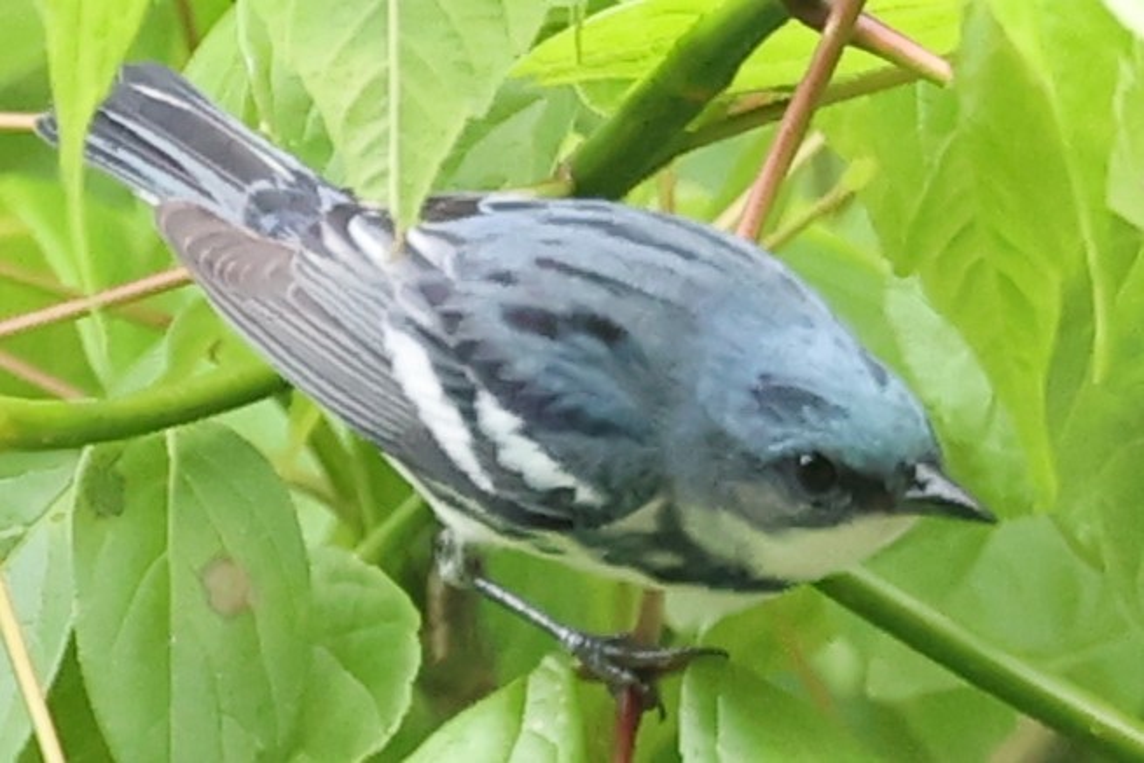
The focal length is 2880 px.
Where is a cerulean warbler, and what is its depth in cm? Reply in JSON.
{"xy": [549, 365], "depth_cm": 30.5}
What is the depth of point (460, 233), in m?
0.317
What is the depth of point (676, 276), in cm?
30.1
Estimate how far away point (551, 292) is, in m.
0.307
